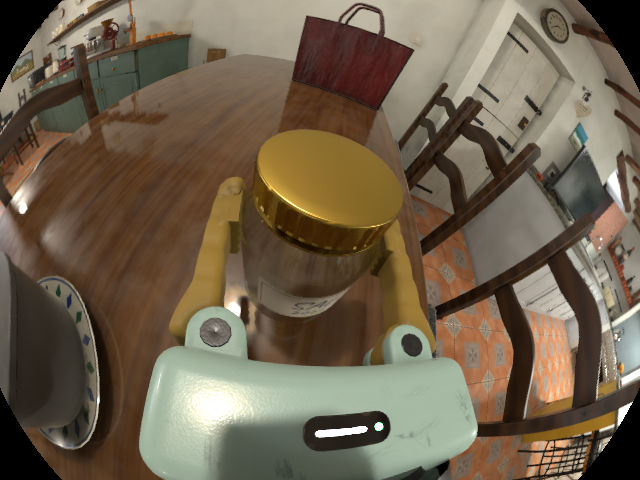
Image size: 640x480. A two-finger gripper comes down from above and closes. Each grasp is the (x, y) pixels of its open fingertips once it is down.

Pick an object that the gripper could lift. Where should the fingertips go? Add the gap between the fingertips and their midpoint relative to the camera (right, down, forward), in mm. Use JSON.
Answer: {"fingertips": [[241, 184], [392, 242]], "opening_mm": 89, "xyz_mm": [-1, -15, 111]}

